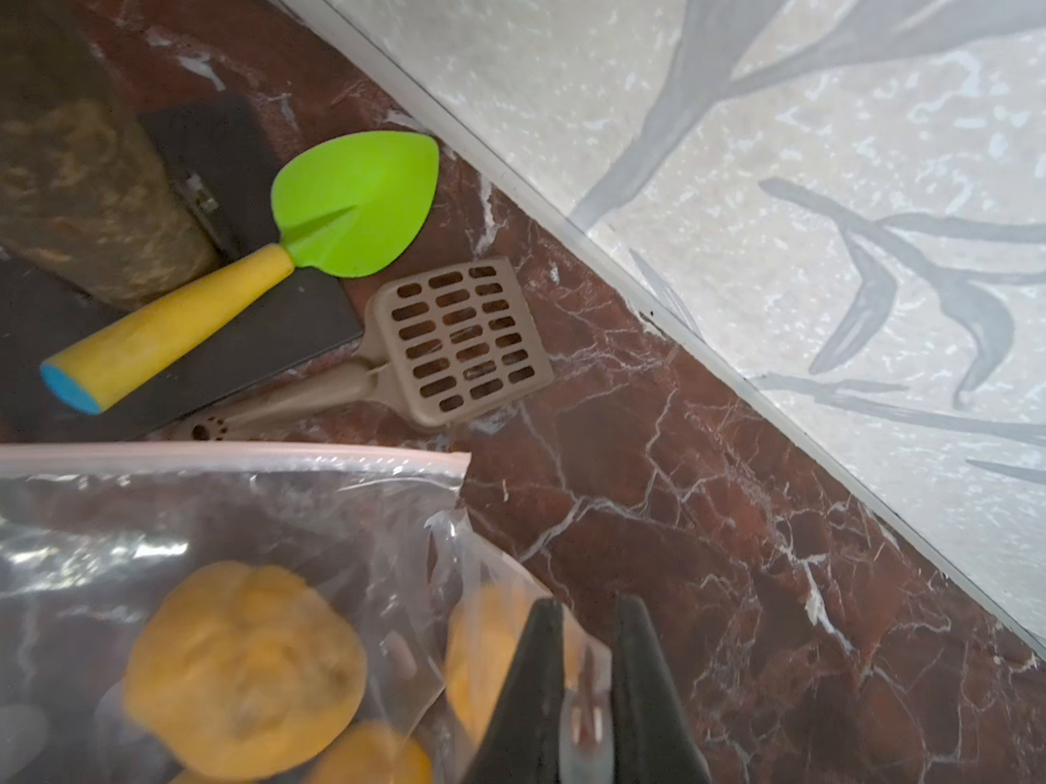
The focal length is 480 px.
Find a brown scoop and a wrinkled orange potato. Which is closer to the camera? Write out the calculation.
Brown scoop: at (455, 357), depth ≈ 27.6 cm
Wrinkled orange potato: at (244, 680), depth ≈ 18.6 cm
Compare the depths: 18.6 < 27.6
Closer to the camera: wrinkled orange potato
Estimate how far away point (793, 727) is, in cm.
36.4
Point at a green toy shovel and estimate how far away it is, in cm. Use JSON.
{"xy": [355, 189], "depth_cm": 28.0}
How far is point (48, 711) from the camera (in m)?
0.200
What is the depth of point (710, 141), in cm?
26.8
